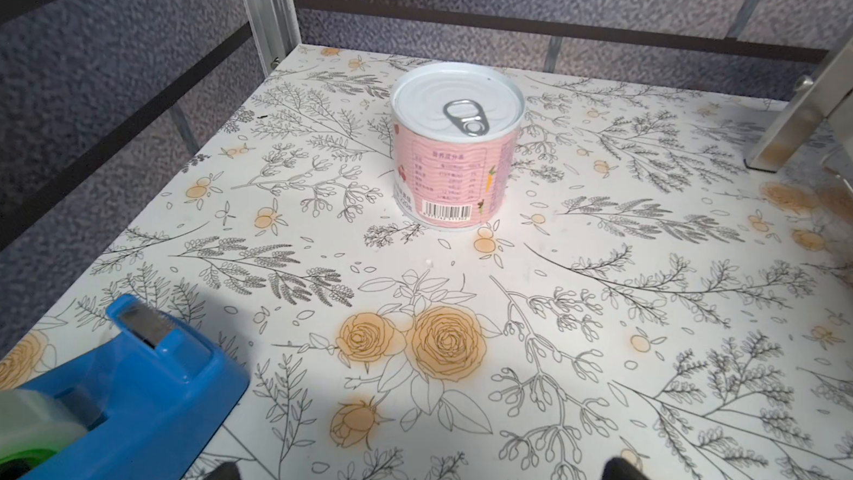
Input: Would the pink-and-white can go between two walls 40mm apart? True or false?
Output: false
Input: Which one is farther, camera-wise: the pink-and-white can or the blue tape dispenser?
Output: the pink-and-white can
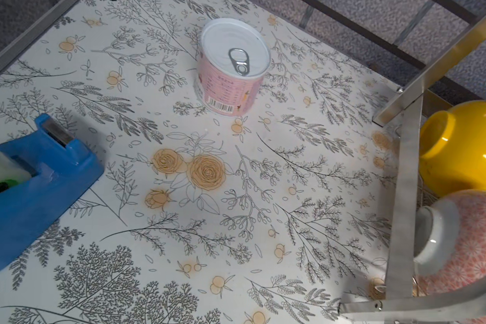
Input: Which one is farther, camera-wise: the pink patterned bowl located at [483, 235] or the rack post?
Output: the rack post
